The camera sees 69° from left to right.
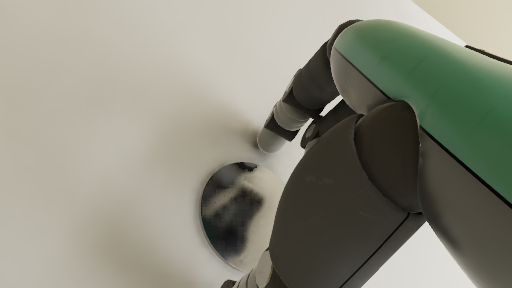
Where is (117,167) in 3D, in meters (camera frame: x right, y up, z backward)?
(-0.075, -0.013, -0.201)

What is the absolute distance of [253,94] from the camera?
0.280m

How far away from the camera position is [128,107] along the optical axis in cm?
22.1

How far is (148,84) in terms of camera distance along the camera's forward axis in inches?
9.31

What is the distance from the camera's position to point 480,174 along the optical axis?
0.234 feet

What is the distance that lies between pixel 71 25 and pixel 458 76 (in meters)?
0.221

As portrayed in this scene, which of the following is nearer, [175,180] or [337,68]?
[337,68]

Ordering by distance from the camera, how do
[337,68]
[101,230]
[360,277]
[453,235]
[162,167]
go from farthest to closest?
[162,167]
[101,230]
[337,68]
[360,277]
[453,235]

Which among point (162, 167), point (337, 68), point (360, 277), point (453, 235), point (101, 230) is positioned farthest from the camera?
point (162, 167)

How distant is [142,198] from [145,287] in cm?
4.5

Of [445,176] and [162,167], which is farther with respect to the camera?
[162,167]

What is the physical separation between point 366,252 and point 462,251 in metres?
0.028

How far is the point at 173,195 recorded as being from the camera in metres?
0.209

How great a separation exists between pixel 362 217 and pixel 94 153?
153 millimetres

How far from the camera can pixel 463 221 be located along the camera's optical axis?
74 mm

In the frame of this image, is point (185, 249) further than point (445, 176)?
Yes

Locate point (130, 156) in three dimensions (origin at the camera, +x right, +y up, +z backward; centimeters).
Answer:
(-7.0, -0.7, -20.7)

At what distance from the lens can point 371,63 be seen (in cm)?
11.6

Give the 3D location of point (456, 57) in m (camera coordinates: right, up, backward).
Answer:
(0.050, 0.022, -0.094)

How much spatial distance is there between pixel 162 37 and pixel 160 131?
0.252ft

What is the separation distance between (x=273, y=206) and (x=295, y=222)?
0.426 feet

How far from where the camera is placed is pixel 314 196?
102mm

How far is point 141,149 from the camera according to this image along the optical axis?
21.3 cm
